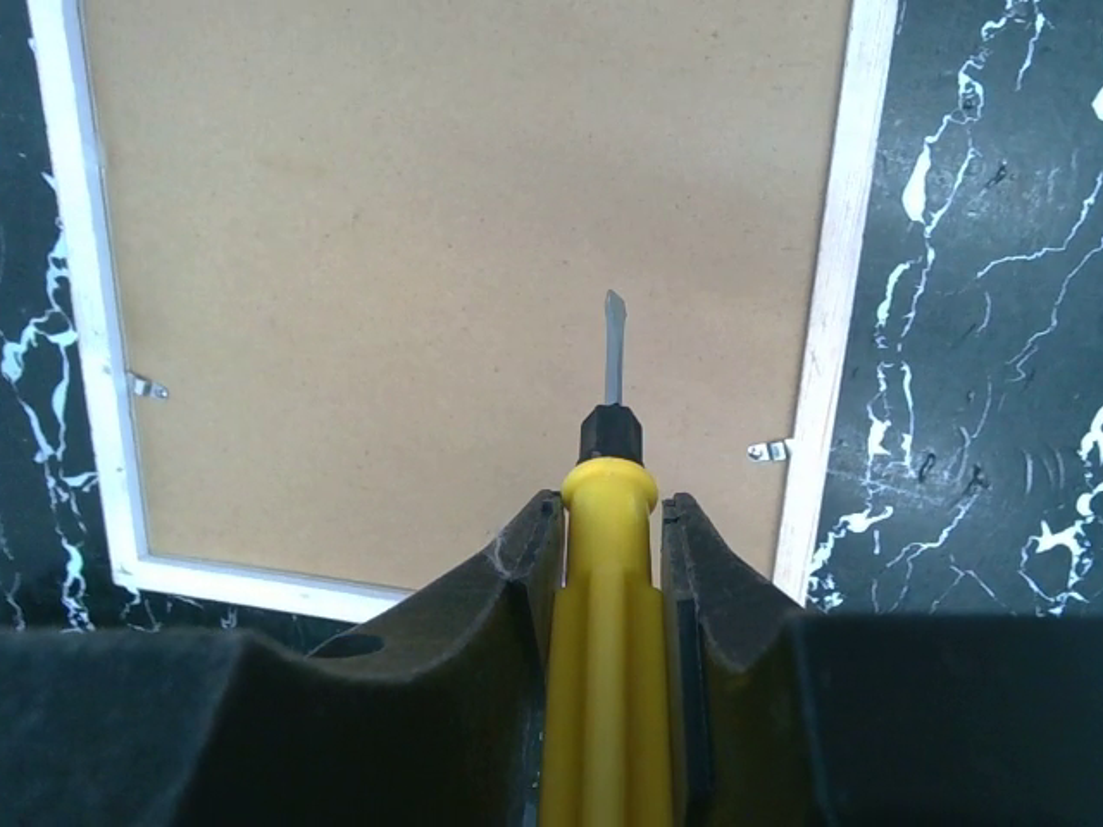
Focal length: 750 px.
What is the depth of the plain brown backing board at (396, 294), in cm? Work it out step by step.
Actual span ≈ 30.5 cm
Edge pixels: (118, 294), (809, 294)
Apparent span = 809 − 118 = 691 px
Distance from the camera = focal length × actual span ÷ apparent span = 750 × 30.5 ÷ 691 = 33.1 cm
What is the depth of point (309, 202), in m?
0.309
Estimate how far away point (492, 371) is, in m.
0.319
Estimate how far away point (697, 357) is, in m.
0.305
